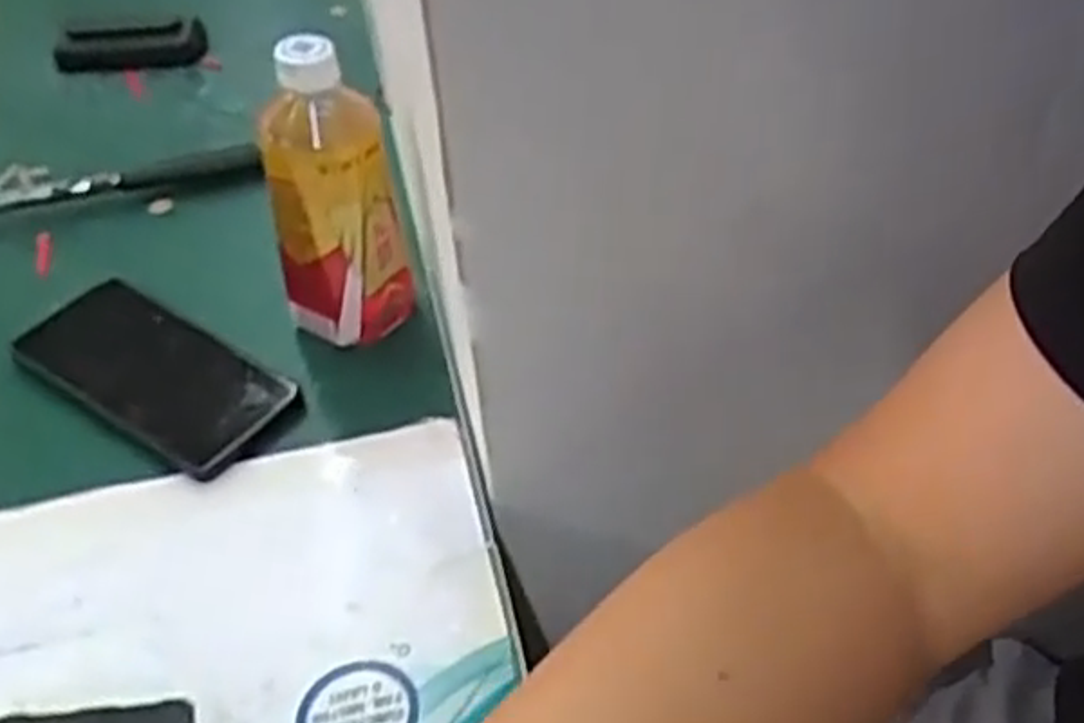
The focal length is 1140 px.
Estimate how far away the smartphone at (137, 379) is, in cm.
66.5
